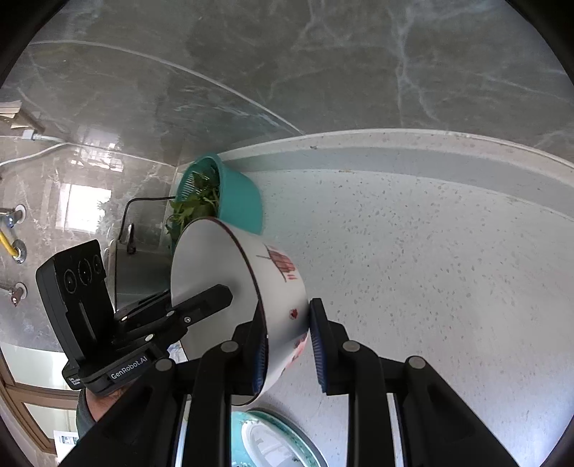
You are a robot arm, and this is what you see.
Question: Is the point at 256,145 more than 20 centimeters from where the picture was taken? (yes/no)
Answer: yes

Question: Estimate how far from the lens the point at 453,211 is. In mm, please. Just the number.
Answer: 162

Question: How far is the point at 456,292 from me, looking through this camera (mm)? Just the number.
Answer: 150

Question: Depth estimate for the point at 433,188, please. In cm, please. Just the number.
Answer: 18

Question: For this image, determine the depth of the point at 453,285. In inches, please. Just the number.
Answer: 6

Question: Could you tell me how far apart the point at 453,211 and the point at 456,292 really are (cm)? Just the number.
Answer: 8

